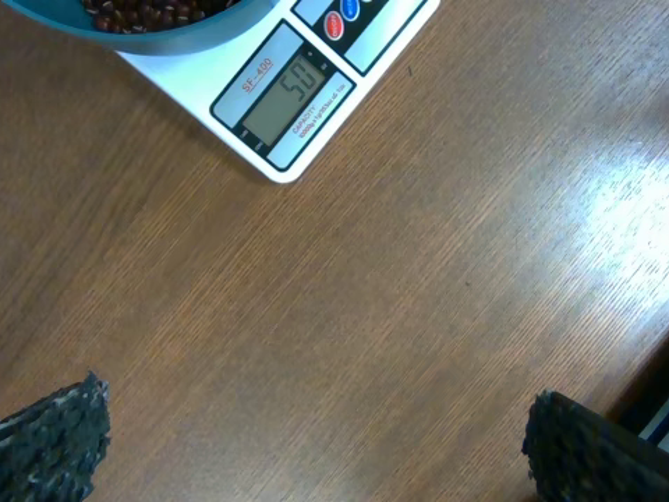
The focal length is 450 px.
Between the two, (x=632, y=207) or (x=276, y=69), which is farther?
(x=632, y=207)

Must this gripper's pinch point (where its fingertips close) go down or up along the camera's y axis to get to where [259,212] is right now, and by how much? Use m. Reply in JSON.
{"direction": "up", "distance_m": 0.057}

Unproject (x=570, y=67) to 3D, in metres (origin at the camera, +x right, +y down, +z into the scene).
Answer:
(0.150, -0.116, 0.287)

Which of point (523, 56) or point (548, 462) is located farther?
point (523, 56)

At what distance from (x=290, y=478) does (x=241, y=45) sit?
26.2cm

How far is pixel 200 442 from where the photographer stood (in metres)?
0.279

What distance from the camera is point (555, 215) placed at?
0.289 meters

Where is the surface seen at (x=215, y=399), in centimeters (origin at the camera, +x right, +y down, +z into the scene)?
(-7.4, 9.2, 27.8)

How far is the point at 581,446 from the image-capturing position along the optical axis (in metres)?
0.081

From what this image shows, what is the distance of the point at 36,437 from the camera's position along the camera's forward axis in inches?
2.81

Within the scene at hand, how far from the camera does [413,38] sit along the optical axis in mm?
281

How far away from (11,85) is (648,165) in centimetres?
40.0

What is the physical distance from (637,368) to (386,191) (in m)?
0.201

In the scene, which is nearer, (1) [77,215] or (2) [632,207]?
(1) [77,215]

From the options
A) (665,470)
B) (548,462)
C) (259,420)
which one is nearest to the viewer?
(665,470)

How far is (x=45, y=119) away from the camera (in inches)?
10.53

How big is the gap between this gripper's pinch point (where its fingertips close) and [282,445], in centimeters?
20.9

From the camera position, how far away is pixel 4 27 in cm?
26.5

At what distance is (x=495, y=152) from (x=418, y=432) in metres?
0.184

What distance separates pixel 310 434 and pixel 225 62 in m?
0.228

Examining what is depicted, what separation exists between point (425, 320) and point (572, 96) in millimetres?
169

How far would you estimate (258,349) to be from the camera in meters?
0.279

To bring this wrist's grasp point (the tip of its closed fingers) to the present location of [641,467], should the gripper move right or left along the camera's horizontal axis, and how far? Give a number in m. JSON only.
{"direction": "right", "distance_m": 0.048}

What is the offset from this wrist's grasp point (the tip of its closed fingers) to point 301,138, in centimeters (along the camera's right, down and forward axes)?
(-1.6, -9.9, 16.7)

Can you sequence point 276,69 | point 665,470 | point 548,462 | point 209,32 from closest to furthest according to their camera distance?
point 665,470
point 548,462
point 209,32
point 276,69

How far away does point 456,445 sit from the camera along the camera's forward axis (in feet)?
0.949

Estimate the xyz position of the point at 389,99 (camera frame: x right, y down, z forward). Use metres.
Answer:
(0.034, -0.094, 0.280)
